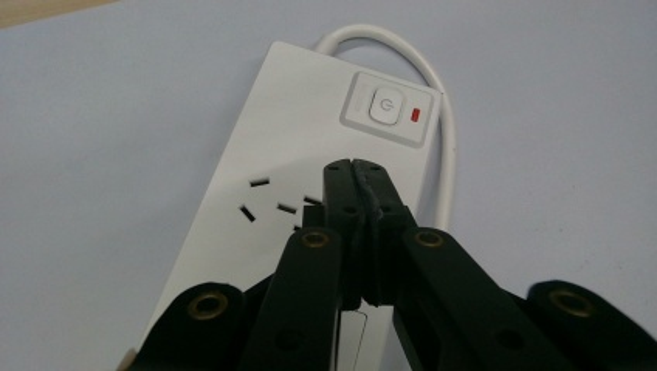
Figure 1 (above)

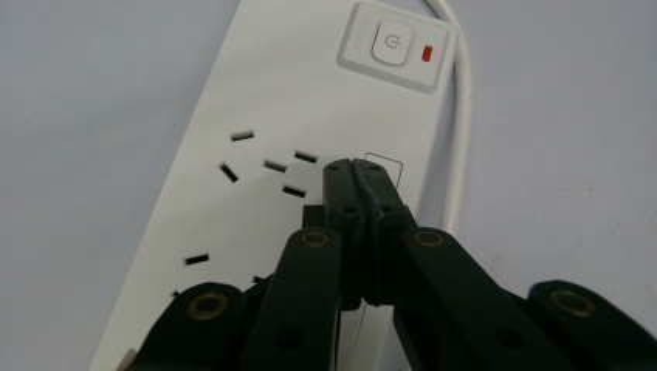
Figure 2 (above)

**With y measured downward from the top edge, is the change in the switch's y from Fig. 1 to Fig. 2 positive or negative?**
Negative

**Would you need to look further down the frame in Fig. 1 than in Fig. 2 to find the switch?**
Yes

